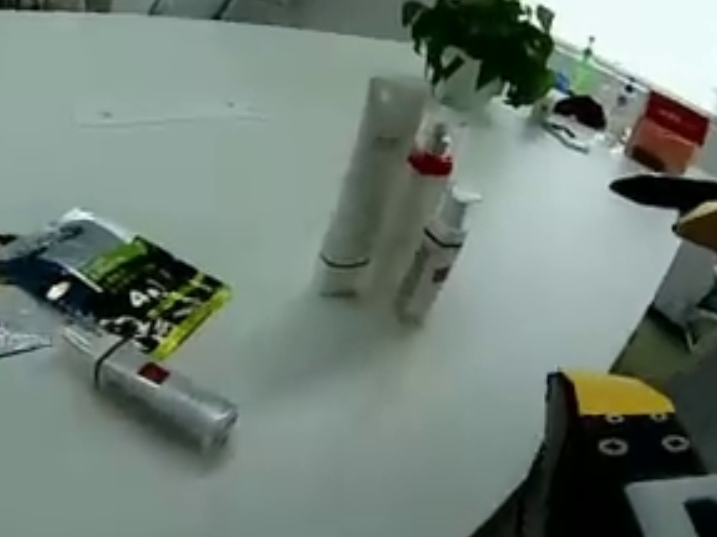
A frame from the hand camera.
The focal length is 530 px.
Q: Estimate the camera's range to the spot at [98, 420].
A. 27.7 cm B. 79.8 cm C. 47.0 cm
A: A
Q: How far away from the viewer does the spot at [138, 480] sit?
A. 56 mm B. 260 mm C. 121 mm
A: B
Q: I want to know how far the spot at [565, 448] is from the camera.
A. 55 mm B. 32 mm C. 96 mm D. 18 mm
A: C
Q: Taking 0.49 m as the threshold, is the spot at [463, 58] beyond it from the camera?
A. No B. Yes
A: B
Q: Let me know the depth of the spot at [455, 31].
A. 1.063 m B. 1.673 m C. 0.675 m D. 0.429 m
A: A
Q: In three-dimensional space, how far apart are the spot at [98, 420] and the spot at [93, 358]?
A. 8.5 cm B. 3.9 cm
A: B
